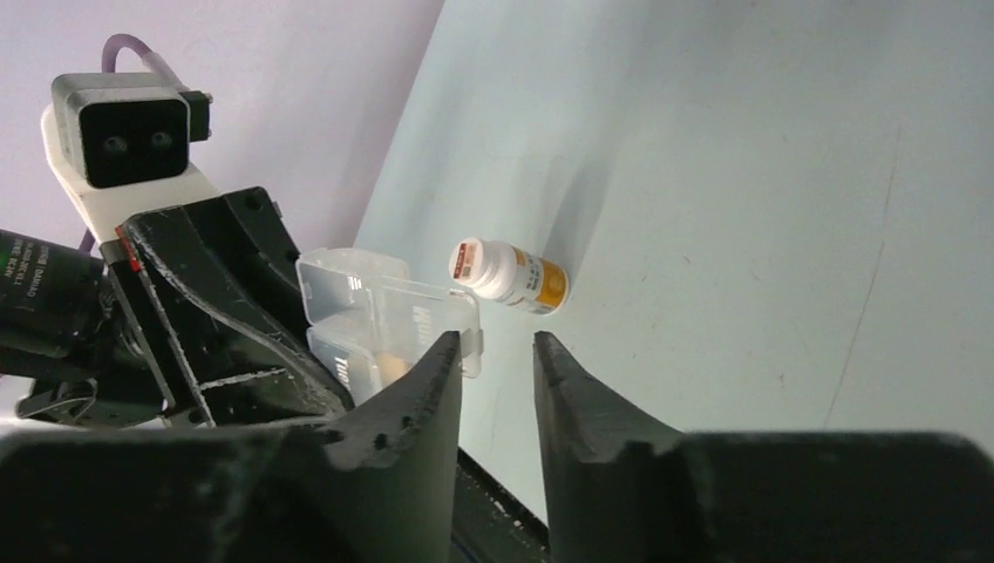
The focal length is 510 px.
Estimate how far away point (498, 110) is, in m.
0.60
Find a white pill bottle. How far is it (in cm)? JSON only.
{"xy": [509, 276], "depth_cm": 40.8}
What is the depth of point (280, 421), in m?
0.21
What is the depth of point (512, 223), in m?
0.54
